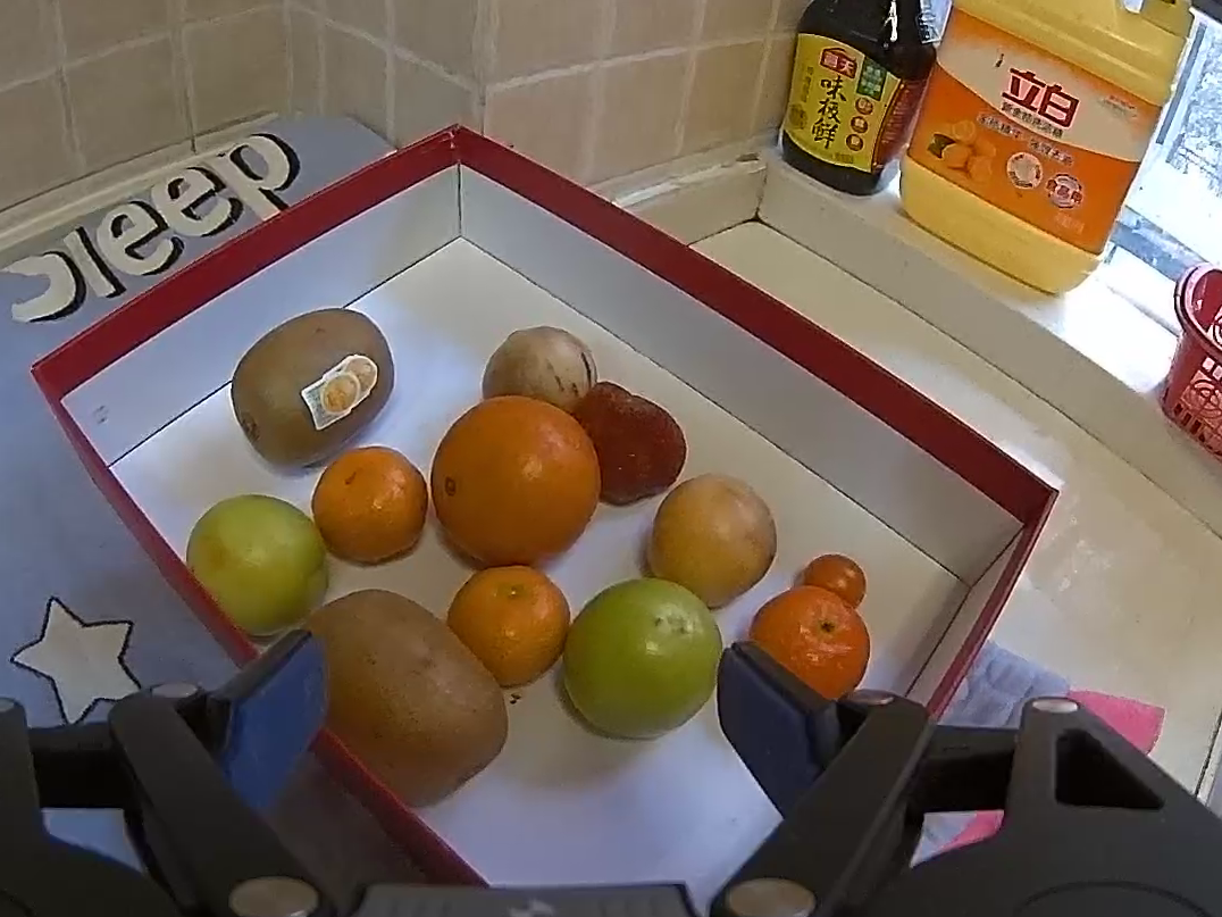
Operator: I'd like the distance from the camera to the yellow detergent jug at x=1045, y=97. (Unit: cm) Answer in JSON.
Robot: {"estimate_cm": 39.3}
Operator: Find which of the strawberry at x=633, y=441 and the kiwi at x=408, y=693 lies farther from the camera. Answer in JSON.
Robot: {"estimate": "strawberry"}
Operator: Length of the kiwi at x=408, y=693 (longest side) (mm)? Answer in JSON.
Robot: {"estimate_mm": 66}
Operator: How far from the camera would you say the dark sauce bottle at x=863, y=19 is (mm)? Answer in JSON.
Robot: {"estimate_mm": 453}
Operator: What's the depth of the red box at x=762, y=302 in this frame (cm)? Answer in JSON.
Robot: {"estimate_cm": 31.0}
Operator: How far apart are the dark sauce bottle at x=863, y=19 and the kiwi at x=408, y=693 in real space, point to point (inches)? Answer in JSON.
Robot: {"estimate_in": 18.7}
